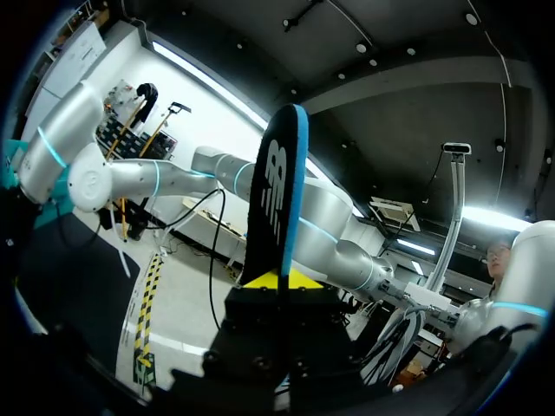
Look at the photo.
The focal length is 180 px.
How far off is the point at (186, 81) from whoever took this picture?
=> 237.2 centimeters from the camera.
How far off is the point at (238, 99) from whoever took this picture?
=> 262.3 centimeters from the camera.
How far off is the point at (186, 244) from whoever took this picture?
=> 291.2 centimeters from the camera.
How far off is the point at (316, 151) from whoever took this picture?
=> 328.6 centimeters from the camera.
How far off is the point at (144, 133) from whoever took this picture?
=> 206.1 centimeters from the camera.
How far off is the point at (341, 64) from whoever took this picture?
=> 166.9 centimeters from the camera.
